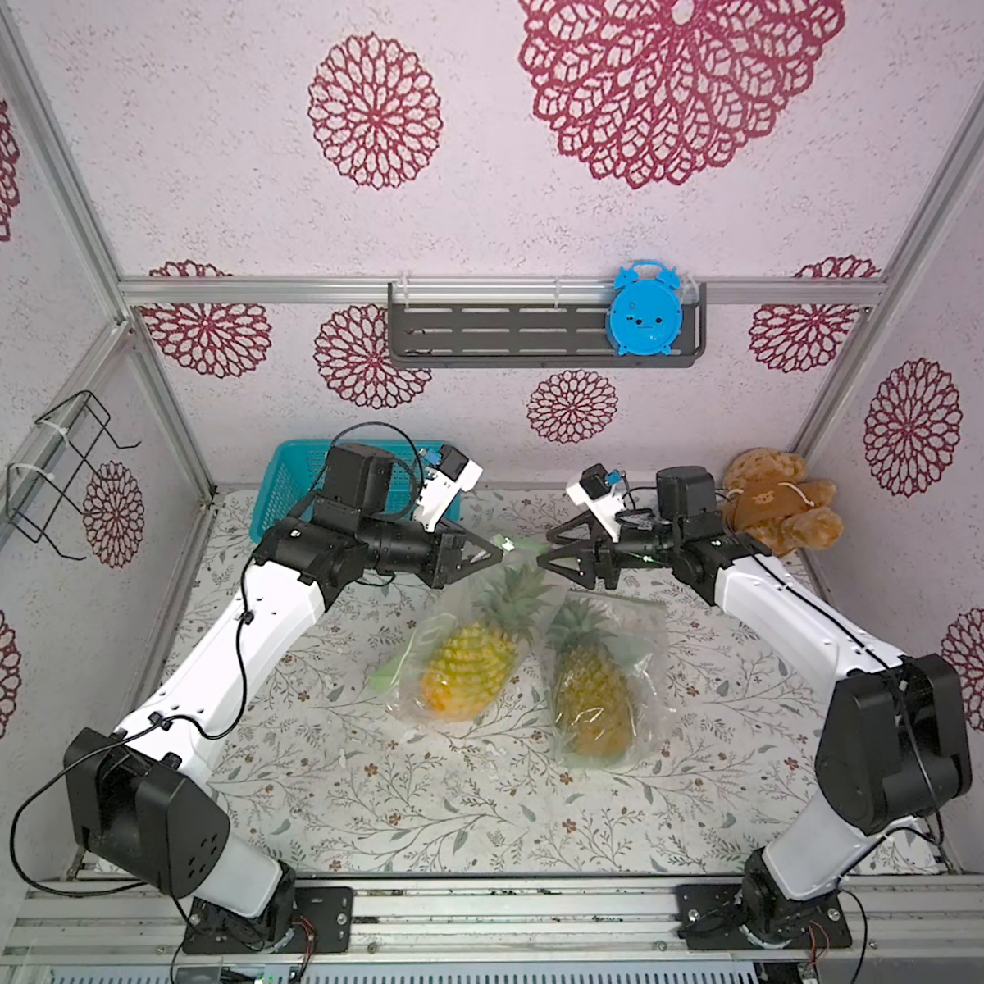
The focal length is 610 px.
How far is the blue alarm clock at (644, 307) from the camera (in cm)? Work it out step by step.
Edge pixels: (608, 307), (681, 307)
Actual size ~ 10.5 cm
Size in pixels = 681 - 608 = 73 px
Distance from the camera = focal length * actual size / size in pixels = 610 * 10.5 / 73 = 87.7 cm
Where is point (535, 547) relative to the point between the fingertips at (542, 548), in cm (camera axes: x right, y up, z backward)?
-1.2, 0.1, 2.1
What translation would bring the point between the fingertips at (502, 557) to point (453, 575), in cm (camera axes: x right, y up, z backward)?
-5.6, -1.9, 4.4
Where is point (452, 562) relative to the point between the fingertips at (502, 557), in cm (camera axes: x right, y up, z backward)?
-5.6, -0.4, 7.5
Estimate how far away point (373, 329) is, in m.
1.020
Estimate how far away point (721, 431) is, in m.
1.180
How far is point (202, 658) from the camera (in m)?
0.471
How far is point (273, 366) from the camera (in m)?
1.065
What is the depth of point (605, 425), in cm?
118.9
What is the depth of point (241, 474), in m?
1.257
